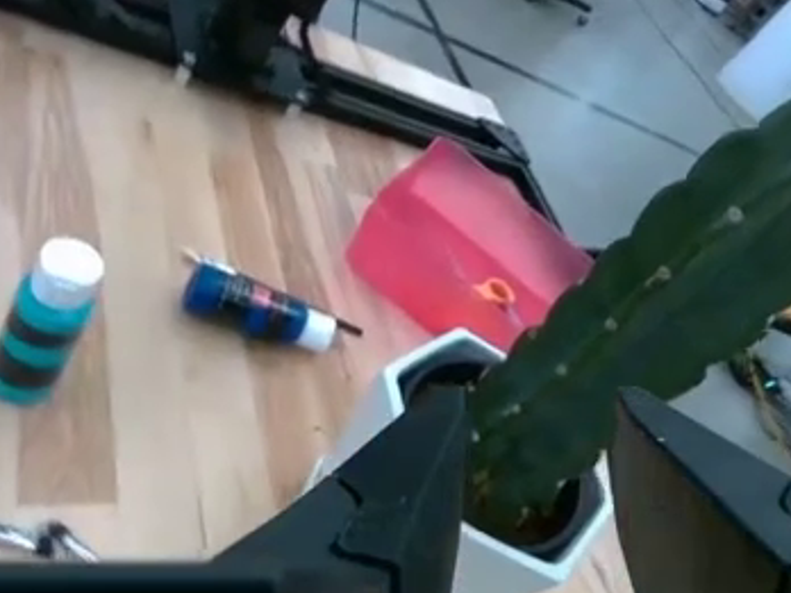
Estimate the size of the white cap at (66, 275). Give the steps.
True size ≈ 3.4 cm
Endpoints: (52, 308), (81, 241)
Size in the image = √((81 − 52)² + (308 − 241)²) = 73 px
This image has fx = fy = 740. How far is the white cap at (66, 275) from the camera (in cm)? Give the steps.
Distance from the camera = focal length × true size ÷ size in the image = 740 × 3.4 ÷ 73 = 34.5 cm
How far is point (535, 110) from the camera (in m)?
3.615
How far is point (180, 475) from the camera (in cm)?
41.0
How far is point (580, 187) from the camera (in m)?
3.335
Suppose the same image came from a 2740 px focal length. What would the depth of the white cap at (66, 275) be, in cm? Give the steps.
Distance from the camera = focal length × true size ÷ size in the image = 2740 × 3.4 ÷ 73 = 127.6 cm
